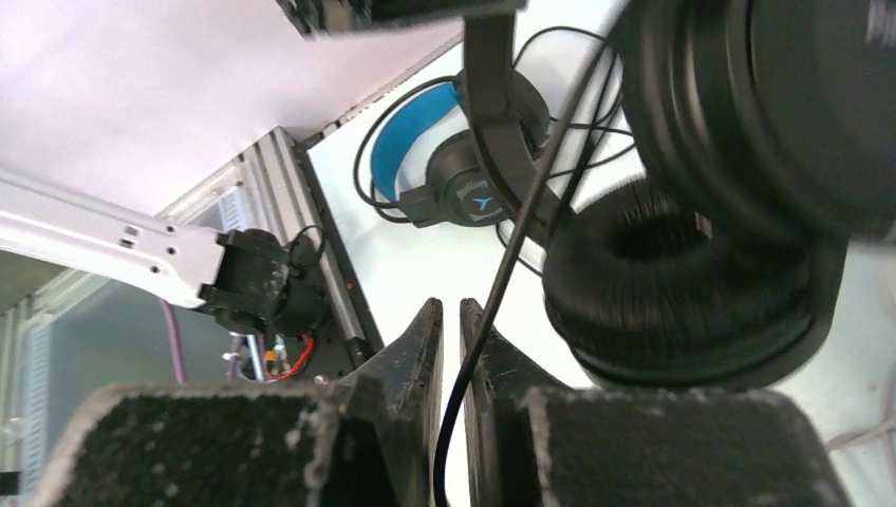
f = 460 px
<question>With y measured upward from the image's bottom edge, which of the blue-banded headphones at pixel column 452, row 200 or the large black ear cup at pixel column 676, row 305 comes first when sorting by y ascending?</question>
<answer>the large black ear cup</answer>
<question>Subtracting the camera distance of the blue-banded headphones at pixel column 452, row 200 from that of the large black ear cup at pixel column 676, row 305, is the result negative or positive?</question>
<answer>negative</answer>
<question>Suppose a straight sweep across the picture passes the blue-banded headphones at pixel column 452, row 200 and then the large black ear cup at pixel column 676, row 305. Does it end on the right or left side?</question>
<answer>right</answer>
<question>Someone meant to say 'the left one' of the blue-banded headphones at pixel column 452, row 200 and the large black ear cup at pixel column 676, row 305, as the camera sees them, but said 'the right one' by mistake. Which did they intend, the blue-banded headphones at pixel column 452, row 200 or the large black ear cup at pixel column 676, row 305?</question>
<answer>the blue-banded headphones</answer>
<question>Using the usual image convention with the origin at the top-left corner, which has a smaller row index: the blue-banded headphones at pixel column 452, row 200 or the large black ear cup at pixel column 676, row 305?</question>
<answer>the blue-banded headphones</answer>
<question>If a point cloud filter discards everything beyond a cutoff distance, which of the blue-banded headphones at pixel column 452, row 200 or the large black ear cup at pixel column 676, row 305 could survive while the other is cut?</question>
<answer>the large black ear cup</answer>
